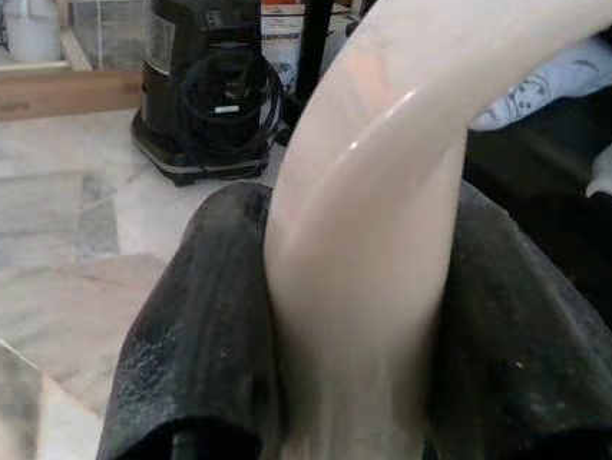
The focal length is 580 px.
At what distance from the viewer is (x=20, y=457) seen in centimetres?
78.0

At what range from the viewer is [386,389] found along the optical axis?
0.071 meters

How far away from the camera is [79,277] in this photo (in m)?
1.040

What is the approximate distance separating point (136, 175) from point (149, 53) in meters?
0.276

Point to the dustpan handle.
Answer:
(427, 152)

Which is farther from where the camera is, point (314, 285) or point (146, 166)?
point (146, 166)

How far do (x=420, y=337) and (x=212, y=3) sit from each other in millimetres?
1198

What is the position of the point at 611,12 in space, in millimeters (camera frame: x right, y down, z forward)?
(45, -32, 89)

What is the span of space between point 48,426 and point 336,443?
869 mm

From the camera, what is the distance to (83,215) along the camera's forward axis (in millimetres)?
1170

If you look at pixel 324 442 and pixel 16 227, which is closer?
pixel 324 442

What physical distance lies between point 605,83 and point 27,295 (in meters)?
0.970

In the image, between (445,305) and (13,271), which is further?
(13,271)

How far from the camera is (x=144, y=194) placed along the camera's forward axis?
49.54 inches

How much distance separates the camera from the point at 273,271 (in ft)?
0.213

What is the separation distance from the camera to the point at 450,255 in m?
0.067

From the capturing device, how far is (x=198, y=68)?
114.3 centimetres

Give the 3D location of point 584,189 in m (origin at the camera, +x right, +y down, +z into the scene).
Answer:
(0.348, -0.052, 0.762)
